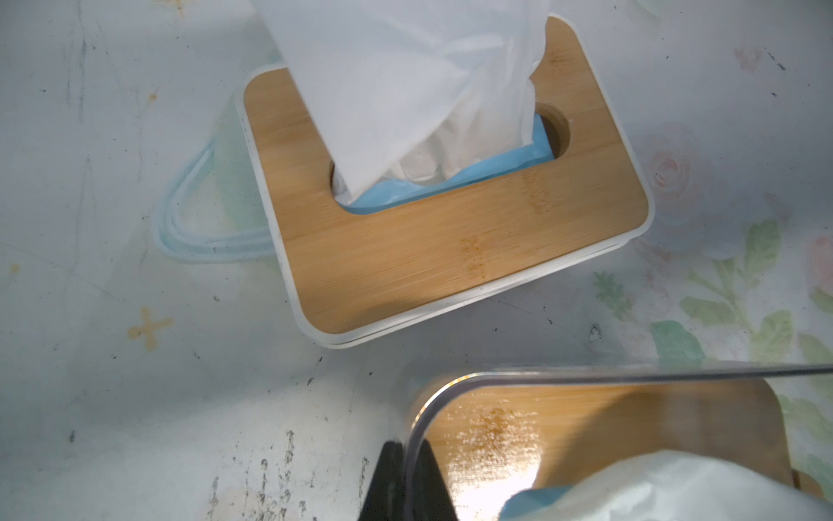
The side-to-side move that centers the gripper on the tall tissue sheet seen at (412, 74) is 1mm to the right.
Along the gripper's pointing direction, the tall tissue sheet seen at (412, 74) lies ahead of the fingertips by 9mm.
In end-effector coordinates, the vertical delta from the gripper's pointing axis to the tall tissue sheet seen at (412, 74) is 96mm up.
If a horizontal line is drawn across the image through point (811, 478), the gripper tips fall above it.
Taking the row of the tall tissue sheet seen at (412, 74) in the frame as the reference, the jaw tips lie below it.
